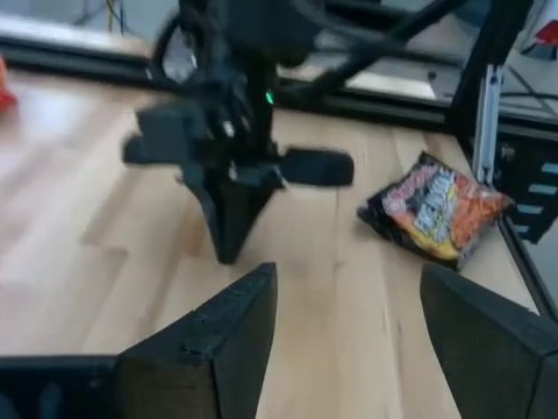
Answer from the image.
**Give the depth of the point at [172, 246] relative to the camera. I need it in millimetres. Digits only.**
337

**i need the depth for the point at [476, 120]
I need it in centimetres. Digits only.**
49.6

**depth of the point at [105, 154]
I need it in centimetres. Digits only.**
42.4

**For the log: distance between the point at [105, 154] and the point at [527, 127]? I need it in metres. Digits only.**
0.566

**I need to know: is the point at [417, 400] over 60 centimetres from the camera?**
no

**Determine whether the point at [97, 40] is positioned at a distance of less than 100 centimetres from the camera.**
yes

